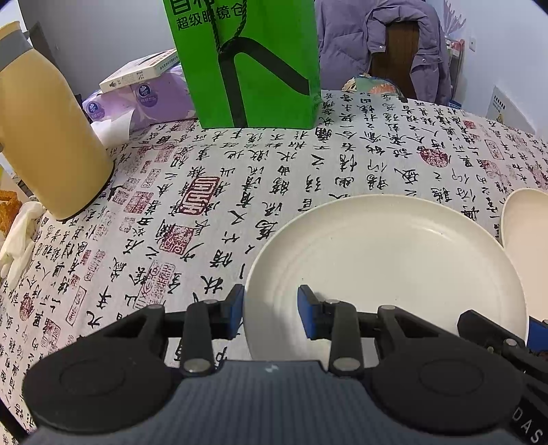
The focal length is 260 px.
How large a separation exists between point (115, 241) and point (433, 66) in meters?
1.02

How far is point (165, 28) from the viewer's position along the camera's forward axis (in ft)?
6.18

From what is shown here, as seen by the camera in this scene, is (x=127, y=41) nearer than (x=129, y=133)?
No

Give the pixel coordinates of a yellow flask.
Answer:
(45, 136)

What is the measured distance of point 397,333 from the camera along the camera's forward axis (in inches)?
2.77

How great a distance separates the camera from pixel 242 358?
171 millimetres

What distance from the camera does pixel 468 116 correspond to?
1.035ft

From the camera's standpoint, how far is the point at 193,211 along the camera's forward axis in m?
0.27

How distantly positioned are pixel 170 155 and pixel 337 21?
791 mm

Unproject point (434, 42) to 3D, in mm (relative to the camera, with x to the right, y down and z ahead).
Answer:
(553, -631, 564)

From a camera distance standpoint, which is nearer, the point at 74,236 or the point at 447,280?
the point at 447,280

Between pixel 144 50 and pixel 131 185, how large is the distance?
115.41 inches

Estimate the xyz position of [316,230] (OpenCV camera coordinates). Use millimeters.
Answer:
(33, 2, 189)

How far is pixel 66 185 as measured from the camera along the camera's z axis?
27.0 cm

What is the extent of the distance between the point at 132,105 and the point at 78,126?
13.5 centimetres

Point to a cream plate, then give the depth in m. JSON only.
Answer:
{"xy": [387, 263], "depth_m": 0.170}

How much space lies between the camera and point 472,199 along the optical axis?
22.2 cm

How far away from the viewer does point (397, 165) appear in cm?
26.4

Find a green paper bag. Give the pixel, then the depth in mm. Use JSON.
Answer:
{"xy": [247, 65], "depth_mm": 271}

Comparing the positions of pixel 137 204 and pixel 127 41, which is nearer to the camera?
pixel 137 204
